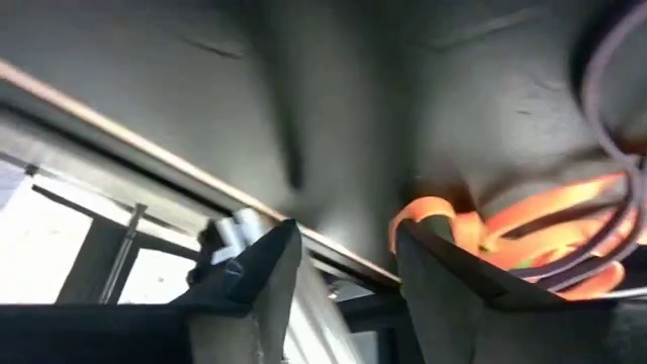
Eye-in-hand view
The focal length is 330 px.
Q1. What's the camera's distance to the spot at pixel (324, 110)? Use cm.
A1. Looks like 8.0 cm.

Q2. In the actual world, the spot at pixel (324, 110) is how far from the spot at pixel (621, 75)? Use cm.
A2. That's roughly 6.4 cm.

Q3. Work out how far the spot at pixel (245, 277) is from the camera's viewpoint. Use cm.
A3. Maybe 6.7 cm.

